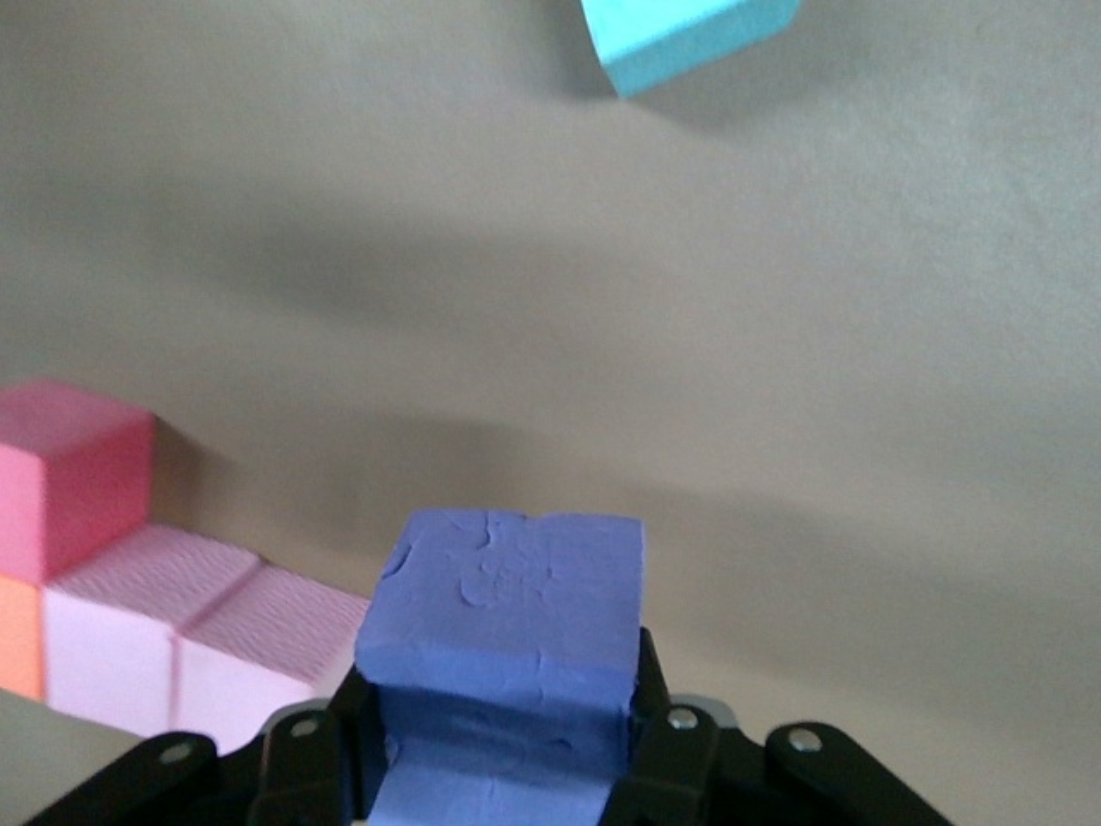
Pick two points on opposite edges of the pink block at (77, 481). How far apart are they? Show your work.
Actual span ≈ 7.9 cm
Edges: (77, 389), (77, 561)
Span in pixels = 561 - 389 = 172 px
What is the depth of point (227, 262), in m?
0.277
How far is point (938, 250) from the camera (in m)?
0.228
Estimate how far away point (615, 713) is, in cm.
12.6
